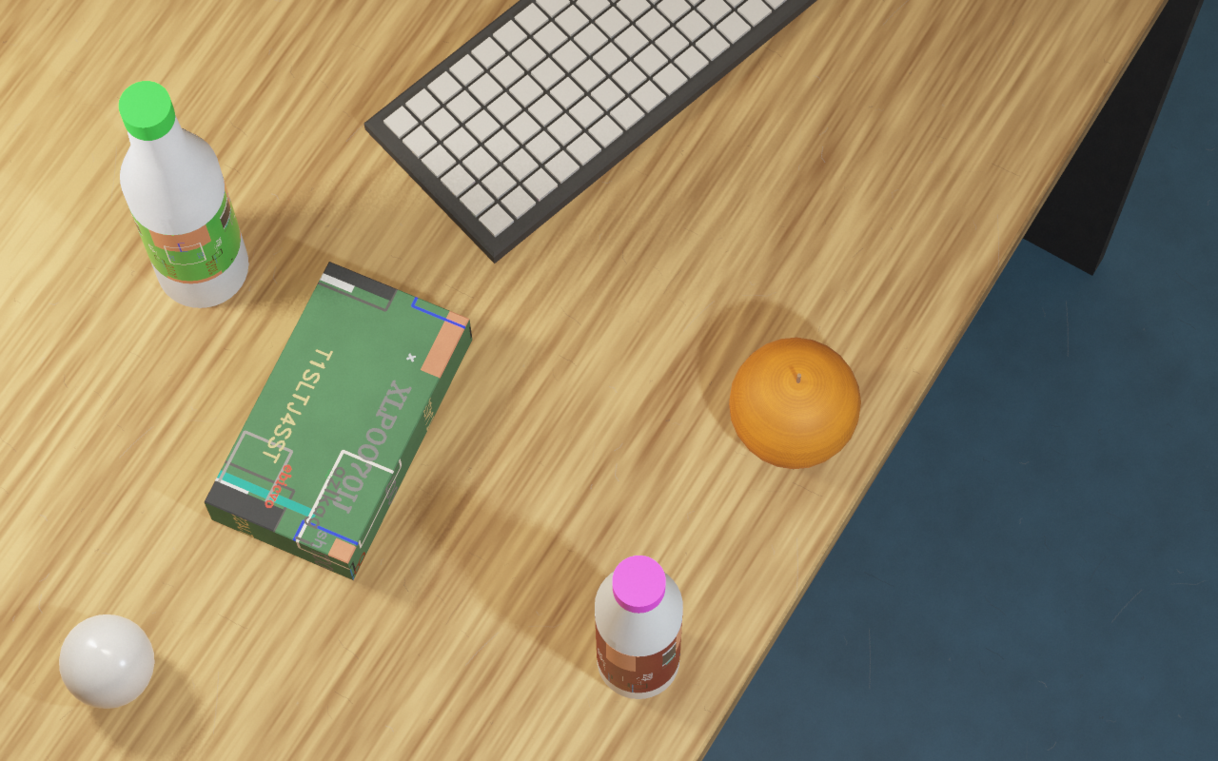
Operator: Depth of the ball near [107, 661] from the viewer? Use a full sentence.
Robot: Relative to the camera, the ball near [107, 661] sits at a depth of 5.5 ft.
Operator: So how far away from us is the bottle near [179, 202] in this picture? Use a full sentence.
Robot: The range from the camera to the bottle near [179, 202] is 5.5 ft.
Operator: What depth would a depth sensor at the camera report for the box near [340, 420]? Use a full sentence.
Robot: The box near [340, 420] is at a depth of 5.7 ft.
Operator: From the camera, how far is the surface at [909, 434]? Use a full sentence.
Robot: The depth of the surface at [909, 434] is 8.0 ft.
